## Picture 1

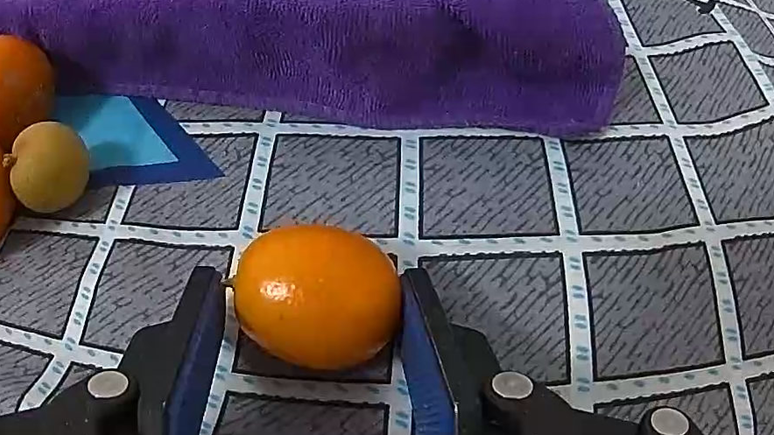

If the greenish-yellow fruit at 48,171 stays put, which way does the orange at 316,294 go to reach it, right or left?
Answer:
left
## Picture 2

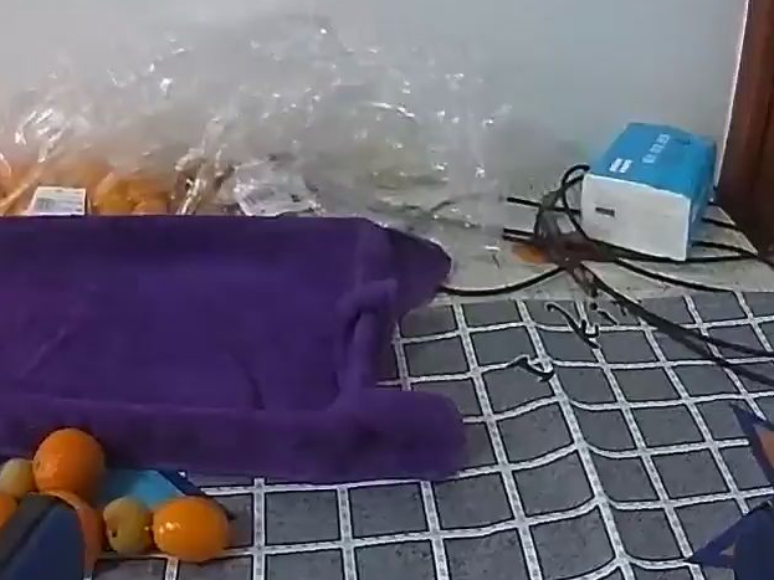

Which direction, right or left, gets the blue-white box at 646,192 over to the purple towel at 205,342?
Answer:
left
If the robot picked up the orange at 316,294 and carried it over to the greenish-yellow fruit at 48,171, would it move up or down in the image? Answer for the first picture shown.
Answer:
up
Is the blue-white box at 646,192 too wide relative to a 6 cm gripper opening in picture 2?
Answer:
yes
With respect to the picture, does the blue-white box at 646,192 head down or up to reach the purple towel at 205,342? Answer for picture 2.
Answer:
down
